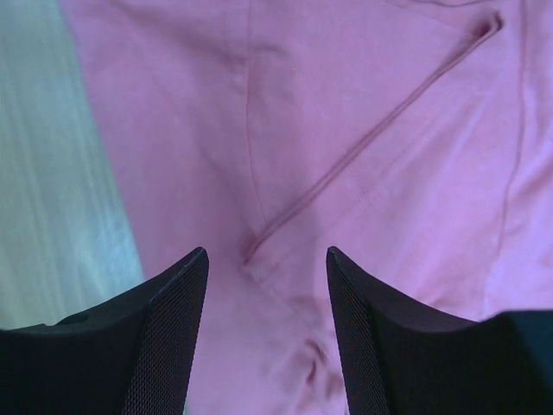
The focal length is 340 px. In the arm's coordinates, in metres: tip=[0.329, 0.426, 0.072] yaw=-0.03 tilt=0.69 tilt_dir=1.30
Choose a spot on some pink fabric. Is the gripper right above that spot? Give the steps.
Pink fabric: at (277, 131)
Where the gripper would land: (253, 228)
Offset right in the picture ~ 0.014 m
Offset up in the picture ~ 0.053 m
Picture right, in the arm's axes = (cos(yaw), sin(yaw)) = (cos(-0.03), sin(-0.03)) = (1.000, -0.030)
Picture up, in the arm's axes = (-sin(yaw), cos(yaw)) = (0.030, 1.000)
Move = offset right * picture right + offset up * picture up = 0.014 * (1.000, -0.030) + 0.053 * (0.030, 1.000) = (0.016, 0.053) m
Goal = tip + move = (0.329, 0.426) + (0.016, 0.053) = (0.345, 0.479) m
Length of the move = sqrt(0.016**2 + 0.053**2) = 0.055 m
Lined up (within 0.02 m)? 0.055 >= 0.02, so no
